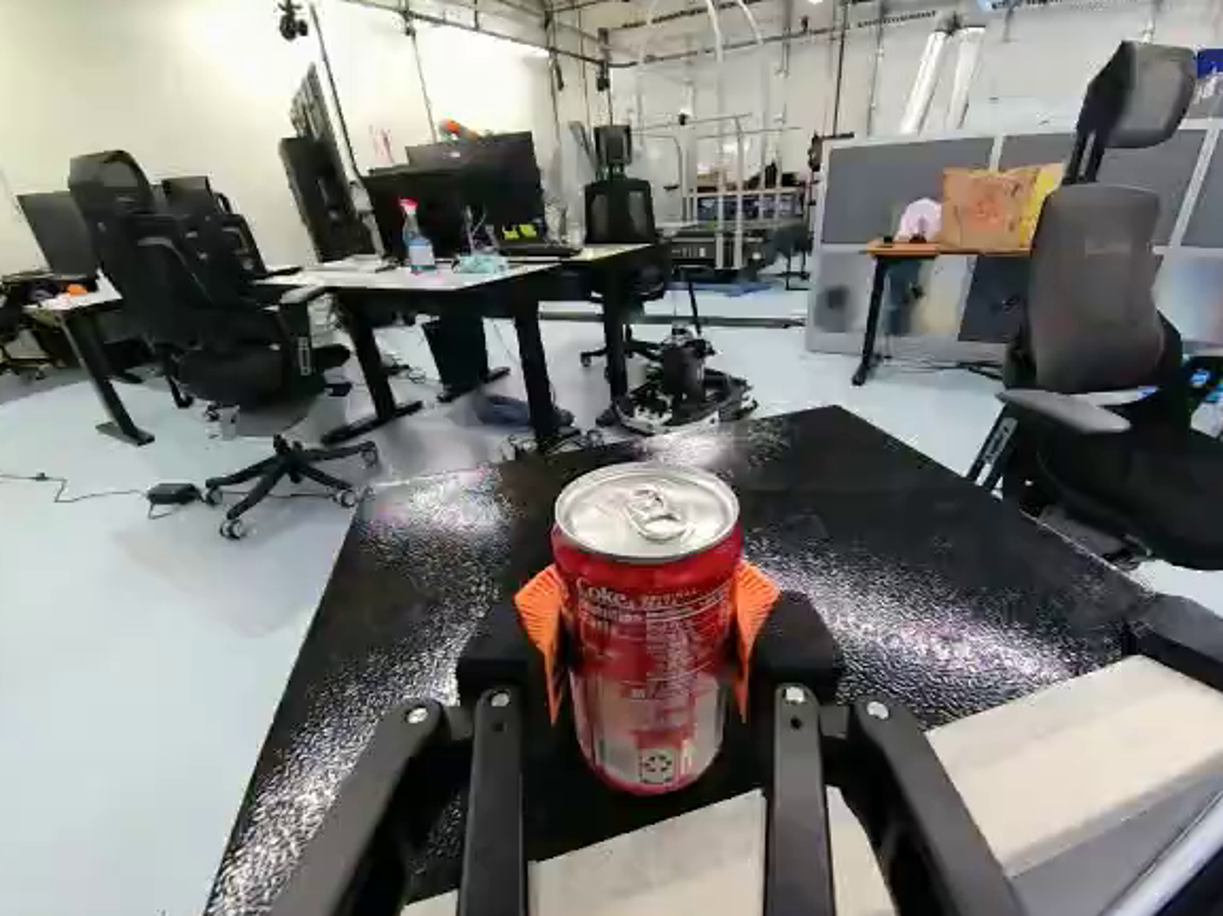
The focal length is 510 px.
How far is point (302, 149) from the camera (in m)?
3.310
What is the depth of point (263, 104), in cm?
453.1
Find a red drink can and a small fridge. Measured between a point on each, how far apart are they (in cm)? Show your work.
Red drink can: at (647, 700), depth ≈ 15.7 cm
Small fridge: at (884, 577), depth ≈ 30.4 cm
Gap in the image plane ≈ 14.2 cm
Depth gap = 30.4 - 15.7 = 14.7 cm
Total distance = √(gap in the image plane² + depth gap²) = √(14.2² + 14.7²) = 20.4 cm
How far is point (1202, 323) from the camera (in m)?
2.534
